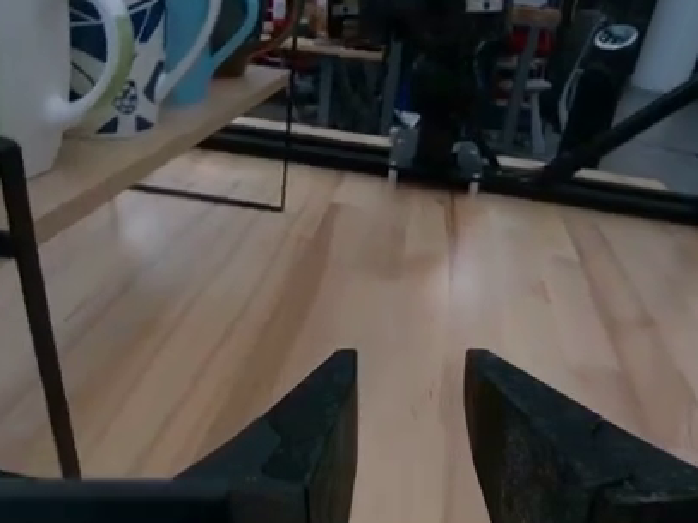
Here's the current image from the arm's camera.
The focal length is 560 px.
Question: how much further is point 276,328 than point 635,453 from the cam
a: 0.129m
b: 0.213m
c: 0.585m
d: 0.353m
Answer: d

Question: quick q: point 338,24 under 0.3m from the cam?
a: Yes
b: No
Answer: b

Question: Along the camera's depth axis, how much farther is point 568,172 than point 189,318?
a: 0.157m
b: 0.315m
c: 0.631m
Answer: b

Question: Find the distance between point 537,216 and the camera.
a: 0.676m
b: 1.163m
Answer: a

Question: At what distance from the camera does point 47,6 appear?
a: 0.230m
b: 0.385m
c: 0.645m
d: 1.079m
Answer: a

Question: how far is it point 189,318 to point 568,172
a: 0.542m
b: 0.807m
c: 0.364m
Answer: a

